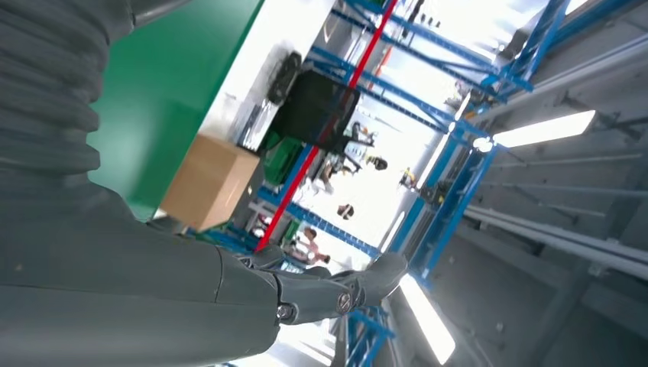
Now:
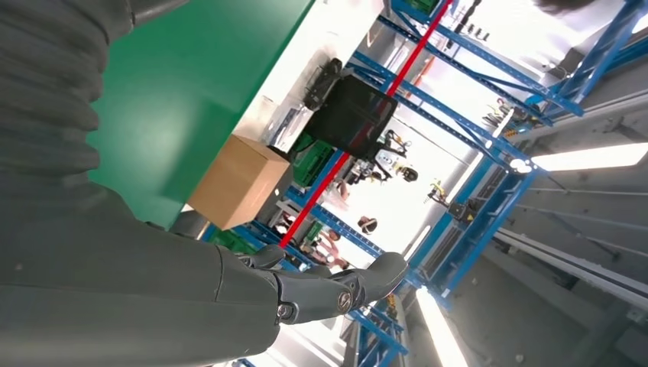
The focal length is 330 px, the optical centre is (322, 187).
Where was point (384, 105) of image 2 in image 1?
[347, 97]
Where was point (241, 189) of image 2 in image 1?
[214, 189]
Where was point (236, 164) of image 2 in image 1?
[205, 163]
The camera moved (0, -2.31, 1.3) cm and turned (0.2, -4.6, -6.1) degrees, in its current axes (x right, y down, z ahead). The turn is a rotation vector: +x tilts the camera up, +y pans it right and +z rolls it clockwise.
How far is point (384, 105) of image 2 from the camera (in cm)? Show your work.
In image 1: (347, 97)
Lens distortion: small
Corrected for the turn = (347, 97) rotated by (-0.2, 4.6, 6.1) degrees = (383, 102)
Parallax in y = 102 − 105 = -3 px, too small to triangulate
Depth ≈ 190.3 cm
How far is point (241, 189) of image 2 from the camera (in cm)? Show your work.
In image 1: (214, 189)
Lens distortion: small
Corrected for the turn = (214, 189) rotated by (-0.2, 4.6, 6.1) degrees = (243, 180)
Parallax in y = 180 − 189 = -9 px, too small to triangulate
Depth ≈ 79.0 cm
